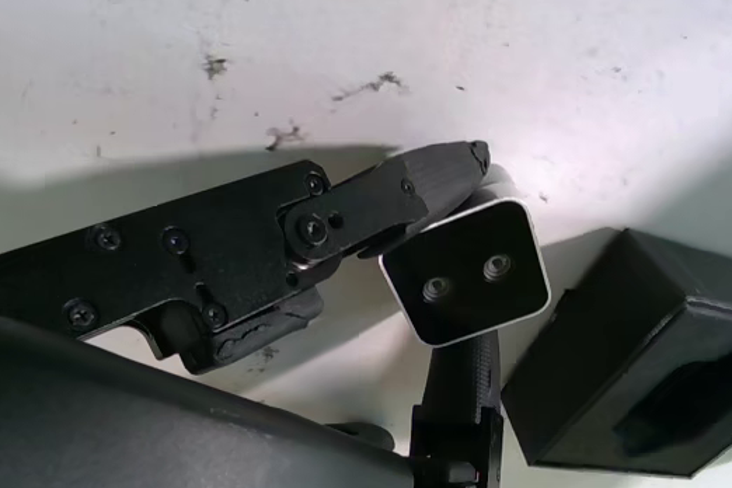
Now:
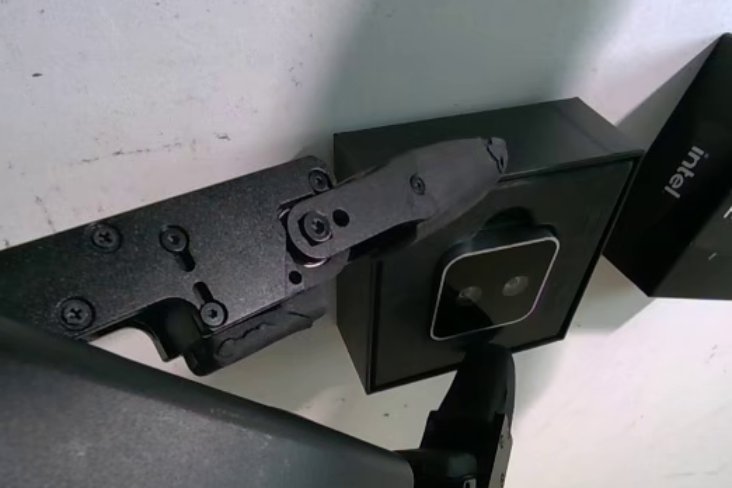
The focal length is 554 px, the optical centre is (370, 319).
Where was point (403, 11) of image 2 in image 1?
[731, 163]
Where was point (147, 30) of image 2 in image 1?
[561, 93]
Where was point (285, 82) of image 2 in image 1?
[617, 177]
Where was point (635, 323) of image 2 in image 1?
[696, 479]
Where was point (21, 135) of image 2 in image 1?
[409, 127]
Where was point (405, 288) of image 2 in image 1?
[632, 388]
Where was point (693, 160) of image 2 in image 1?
out of view
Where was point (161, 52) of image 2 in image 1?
[557, 114]
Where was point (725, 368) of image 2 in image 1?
out of view
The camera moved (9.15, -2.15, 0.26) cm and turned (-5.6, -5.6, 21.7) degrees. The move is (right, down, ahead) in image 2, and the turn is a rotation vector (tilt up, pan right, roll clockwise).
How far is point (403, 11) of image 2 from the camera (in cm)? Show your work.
Match in image 1: (731, 163)
Lens distortion: small
Corrected for the turn = (731, 163) rotated by (5.6, 5.6, -21.7) degrees = (725, -59)
Disparity in x = 725 − 403 = 322 px
Pixels from centre = 725 − 370 = 355 px
Depth = (focal length × move right − pixels from centre × move ahead) / disparity = (554 × 9.15 − 355 × 0.26) / 322 = (5069.1 − 92.3) / 322 = 4976.8 / 322 = 15.5 cm
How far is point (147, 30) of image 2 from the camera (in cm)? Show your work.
Match in image 1: (561, 93)
Lens distortion: small
Corrected for the turn = (561, 93) rotated by (5.6, 5.6, -21.7) degrees = (517, -52)
Disparity in x = 517 − 147 = 370 px
Pixels from centre = 517 − 370 = 147 px
Depth = (focal length × move right − pixels from centre × move ahead) / disparity = (554 × 9.15 − 147 × 0.26) / 370 = (5069.1 − 38.22) / 370 = 5030.88 / 370 = 13.6 cm
